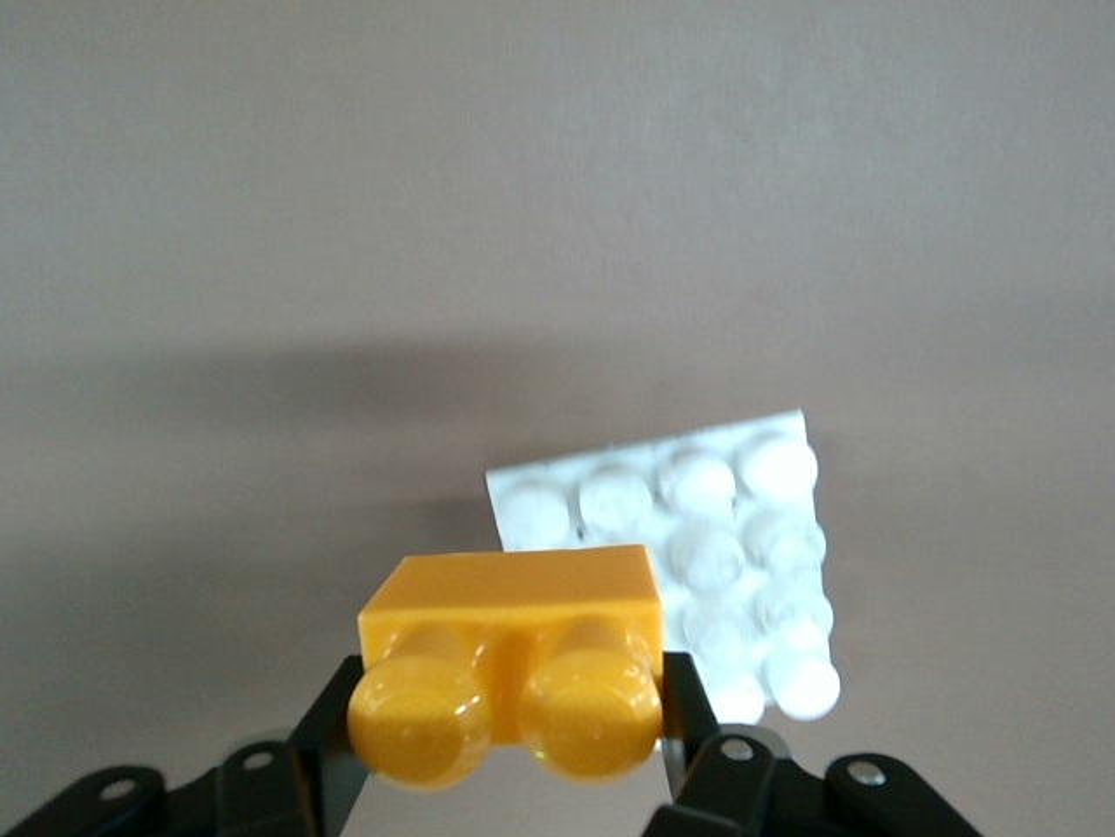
Prompt: Edge to edge, how wide is the yellow block? Tell me briefly.
Response: Roughly 2.3 inches.

